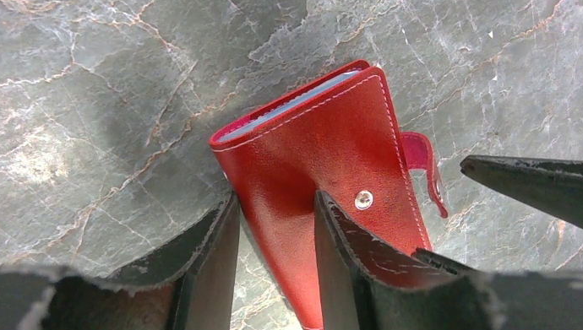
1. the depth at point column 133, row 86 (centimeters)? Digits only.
12.5
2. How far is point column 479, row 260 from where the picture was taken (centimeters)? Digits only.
23.6
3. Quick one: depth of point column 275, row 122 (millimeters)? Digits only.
130
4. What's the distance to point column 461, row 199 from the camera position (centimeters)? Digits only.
21.3
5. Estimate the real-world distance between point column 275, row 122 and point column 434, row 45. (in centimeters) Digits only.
9.8
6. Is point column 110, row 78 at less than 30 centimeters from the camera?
yep
